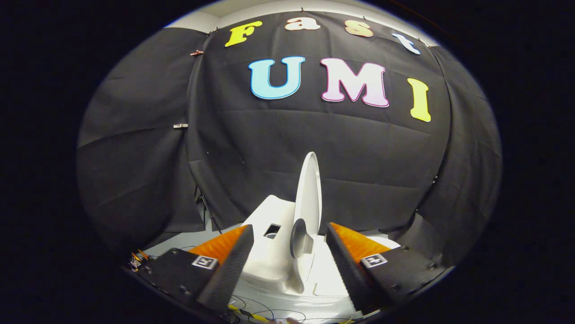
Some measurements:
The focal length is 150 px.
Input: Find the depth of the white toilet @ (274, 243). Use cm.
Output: around 38.4cm
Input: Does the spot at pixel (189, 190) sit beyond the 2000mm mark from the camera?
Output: no
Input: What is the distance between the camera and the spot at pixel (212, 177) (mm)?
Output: around 1033mm
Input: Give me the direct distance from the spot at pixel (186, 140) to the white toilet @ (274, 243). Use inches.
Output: around 38.1in
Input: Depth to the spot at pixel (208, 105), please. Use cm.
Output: around 82.3cm
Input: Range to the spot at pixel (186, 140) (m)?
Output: around 0.829m
